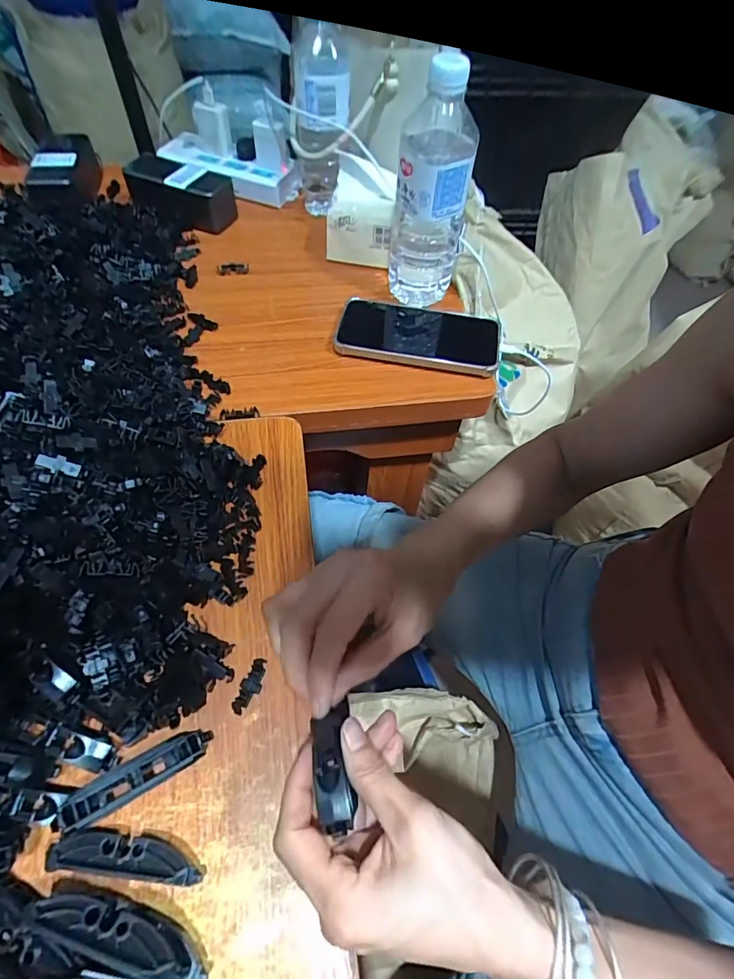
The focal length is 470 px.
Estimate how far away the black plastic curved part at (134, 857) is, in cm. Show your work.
Edges: (46, 852), (202, 870)
True size: about 8.6 cm
Size in pixels = sqrt((202 - 46)^2 + (870 - 852)^2) = 157 px
Distance from the camera = focal length * true size / size in pixels = 470 * 8.6 / 157 = 25.7 cm
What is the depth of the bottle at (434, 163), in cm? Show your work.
Edges: (456, 50), (413, 308)
True size: about 25.7 cm
Size in pixels = sqrt((456 - 413)^2 + (308 - 50)^2) = 262 px
Distance from the camera = focal length * true size / size in pixels = 470 * 25.7 / 262 = 46.1 cm
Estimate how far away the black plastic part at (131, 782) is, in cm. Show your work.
Edges: (51, 828), (210, 732)
True size: about 10.8 cm
Size in pixels = sqrt((210 - 51)^2 + (828 - 732)^2) = 186 px
Distance from the camera = focal length * true size / size in pixels = 470 * 10.8 / 186 = 27.3 cm
